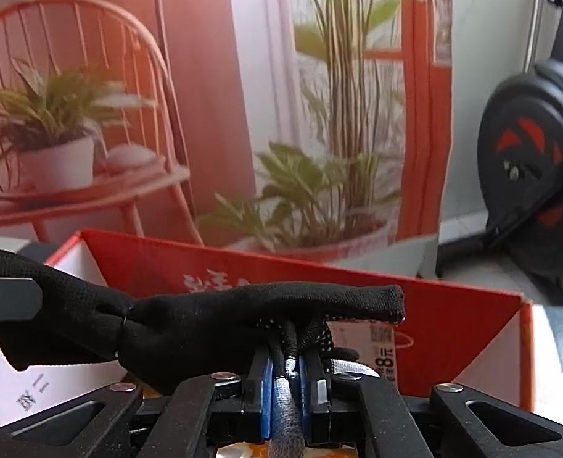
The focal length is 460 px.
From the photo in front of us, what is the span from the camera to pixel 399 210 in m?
0.914

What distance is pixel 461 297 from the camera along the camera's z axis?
23.2cm

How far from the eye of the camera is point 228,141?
77.2 cm

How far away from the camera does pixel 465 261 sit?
1168mm

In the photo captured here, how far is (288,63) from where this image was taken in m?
0.716

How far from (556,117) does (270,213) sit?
2.052ft

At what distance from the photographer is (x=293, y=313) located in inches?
5.61

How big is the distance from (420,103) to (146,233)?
0.556 metres

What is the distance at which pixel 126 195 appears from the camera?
78.2 cm

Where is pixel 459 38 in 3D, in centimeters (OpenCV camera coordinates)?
(45.7, -49.6, 106.0)

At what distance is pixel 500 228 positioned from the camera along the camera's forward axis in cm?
108.8

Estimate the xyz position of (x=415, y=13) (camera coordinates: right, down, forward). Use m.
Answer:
(0.226, -0.369, 0.704)

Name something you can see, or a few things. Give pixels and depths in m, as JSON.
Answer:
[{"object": "chair", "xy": [60, 105], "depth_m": 0.669}, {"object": "black knit glove", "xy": [195, 321], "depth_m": 0.155}, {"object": "open red cardboard box", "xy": [467, 340], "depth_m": 0.243}]

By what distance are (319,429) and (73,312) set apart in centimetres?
13.2

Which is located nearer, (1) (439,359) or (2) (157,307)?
(2) (157,307)

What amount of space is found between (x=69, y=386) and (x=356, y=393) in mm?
276

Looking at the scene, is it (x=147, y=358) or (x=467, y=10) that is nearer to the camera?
(x=147, y=358)

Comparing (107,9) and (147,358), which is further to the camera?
(107,9)
